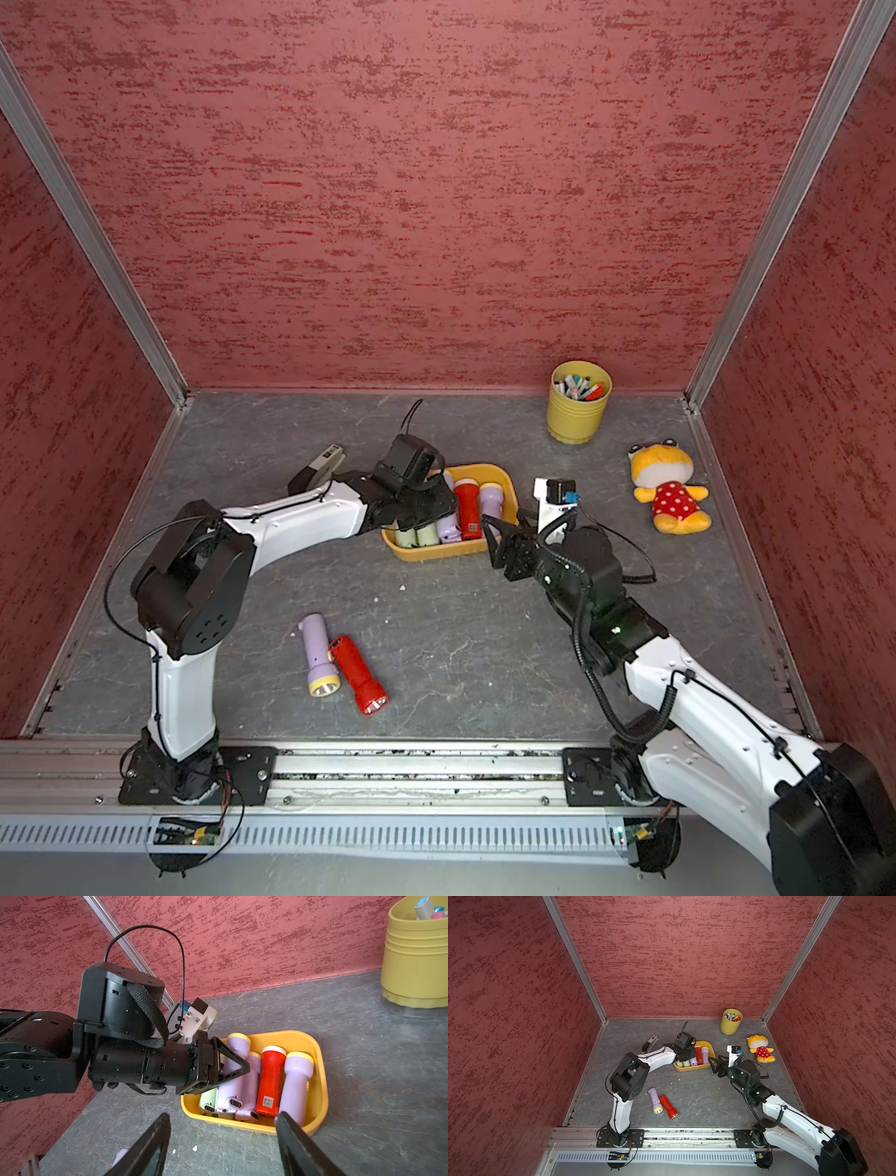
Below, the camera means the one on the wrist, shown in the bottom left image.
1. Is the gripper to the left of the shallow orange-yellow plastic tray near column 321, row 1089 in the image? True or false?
True.
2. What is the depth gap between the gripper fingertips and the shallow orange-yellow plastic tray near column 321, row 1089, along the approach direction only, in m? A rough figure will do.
Close to 0.10 metres.
